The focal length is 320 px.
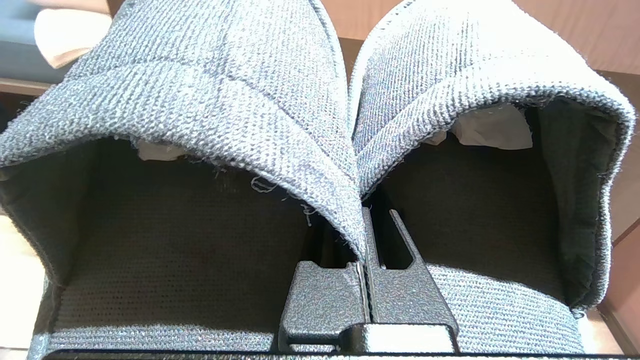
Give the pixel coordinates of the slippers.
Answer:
(341, 100)

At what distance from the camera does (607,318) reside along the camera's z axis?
0.84 m

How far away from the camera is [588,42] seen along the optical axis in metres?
0.54

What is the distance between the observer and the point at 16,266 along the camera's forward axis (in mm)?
809

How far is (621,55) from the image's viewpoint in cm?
54.6

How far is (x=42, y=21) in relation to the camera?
25.21 inches

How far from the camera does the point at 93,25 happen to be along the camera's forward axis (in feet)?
2.15
